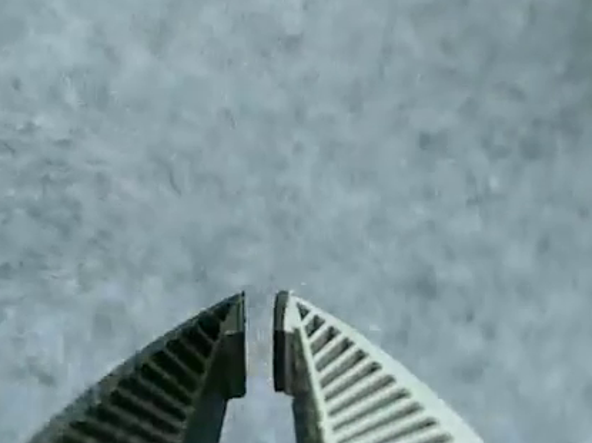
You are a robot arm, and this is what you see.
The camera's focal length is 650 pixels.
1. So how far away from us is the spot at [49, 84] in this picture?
158 mm
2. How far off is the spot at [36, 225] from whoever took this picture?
154 mm
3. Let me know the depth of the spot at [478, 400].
141 mm
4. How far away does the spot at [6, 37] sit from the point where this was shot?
160 mm
